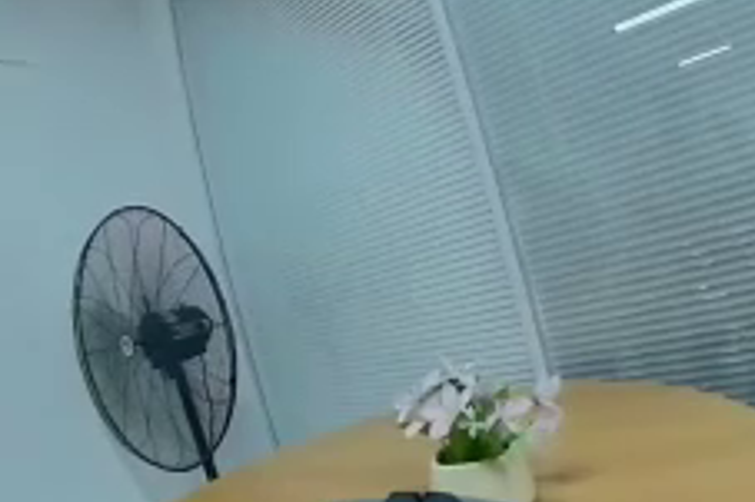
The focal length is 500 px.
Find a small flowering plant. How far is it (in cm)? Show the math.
Location: (453, 407)
Endpoints: (397, 413), (560, 413)
Span in pixels = 560 - 397 = 163 px
Actual span ≈ 19.4 cm
Distance from the camera = focal length · actual span / span in pixels = 500 · 19.4 / 163 = 59.5 cm
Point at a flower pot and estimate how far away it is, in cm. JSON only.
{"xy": [503, 480], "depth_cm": 53.6}
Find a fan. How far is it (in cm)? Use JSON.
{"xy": [151, 314], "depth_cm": 133.4}
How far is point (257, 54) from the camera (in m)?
1.495
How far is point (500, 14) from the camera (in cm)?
104.8
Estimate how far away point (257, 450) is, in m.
1.669
